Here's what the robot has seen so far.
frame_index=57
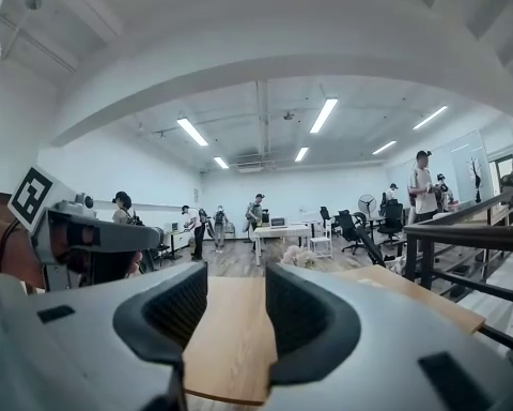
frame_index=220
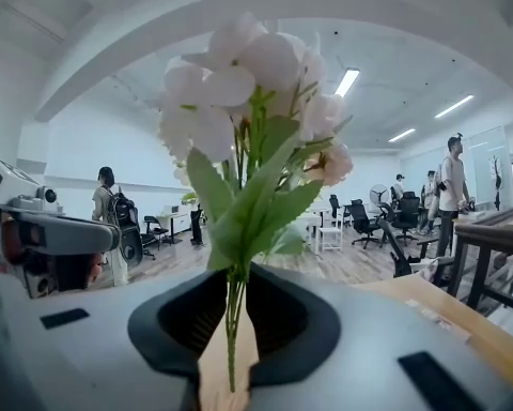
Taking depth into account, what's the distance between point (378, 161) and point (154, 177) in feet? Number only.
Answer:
23.9
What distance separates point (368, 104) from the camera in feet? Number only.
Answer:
11.7
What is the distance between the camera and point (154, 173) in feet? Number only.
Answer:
11.1
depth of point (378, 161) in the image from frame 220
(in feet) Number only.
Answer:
17.0
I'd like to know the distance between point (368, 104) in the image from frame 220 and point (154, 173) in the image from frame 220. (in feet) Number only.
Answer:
19.7
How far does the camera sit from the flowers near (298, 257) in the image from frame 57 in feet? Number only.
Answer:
2.0
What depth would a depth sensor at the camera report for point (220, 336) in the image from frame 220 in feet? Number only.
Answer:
1.4
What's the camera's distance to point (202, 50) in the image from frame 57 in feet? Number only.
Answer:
2.6
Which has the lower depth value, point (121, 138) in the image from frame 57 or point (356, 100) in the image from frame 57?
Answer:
point (121, 138) in the image from frame 57
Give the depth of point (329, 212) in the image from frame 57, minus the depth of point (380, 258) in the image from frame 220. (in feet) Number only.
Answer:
11.8
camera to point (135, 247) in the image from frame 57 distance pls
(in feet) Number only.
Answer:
0.5
